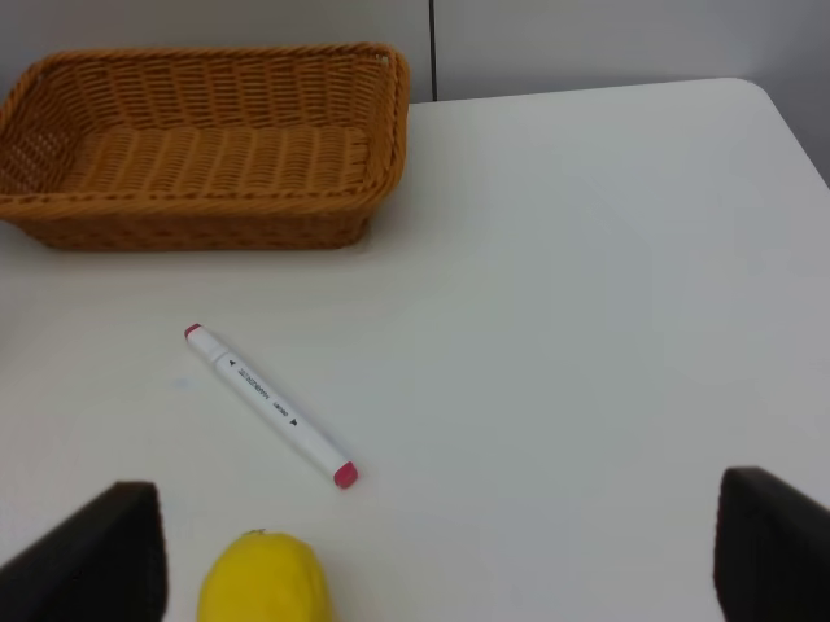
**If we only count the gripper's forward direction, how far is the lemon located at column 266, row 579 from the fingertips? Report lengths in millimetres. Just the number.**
169

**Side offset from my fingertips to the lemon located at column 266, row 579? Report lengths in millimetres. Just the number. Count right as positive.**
-67

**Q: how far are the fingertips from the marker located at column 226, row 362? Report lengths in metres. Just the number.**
0.356

